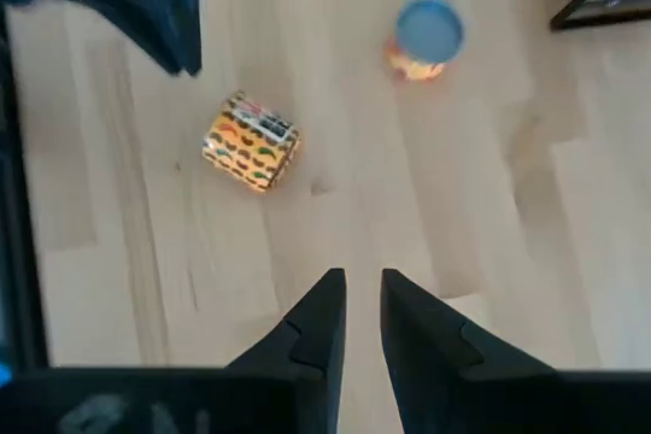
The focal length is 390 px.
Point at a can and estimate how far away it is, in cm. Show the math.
Location: (424, 42)
Edge pixels: (396, 28), (456, 54)
Size in pixels = √((456 − 396)² + (54 − 28)²) = 65 px
Physical size ≈ 5.8 cm
Depth = focal length × physical size / size in pixels = 390 × 5.8 / 65 = 34.8 cm
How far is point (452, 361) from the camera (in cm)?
6.5
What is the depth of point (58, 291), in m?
0.322
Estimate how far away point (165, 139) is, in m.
0.343
